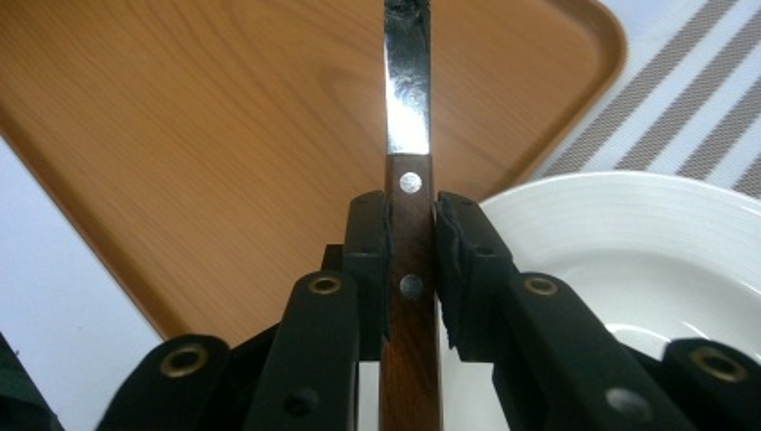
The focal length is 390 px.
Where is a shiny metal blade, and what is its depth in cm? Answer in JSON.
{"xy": [408, 96], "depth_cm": 10.0}
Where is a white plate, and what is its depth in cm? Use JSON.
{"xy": [645, 237], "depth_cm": 15.2}
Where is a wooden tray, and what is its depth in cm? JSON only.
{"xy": [194, 112], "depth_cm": 20.8}
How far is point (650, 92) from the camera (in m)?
0.20
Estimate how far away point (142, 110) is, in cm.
21.1
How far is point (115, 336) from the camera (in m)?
0.18
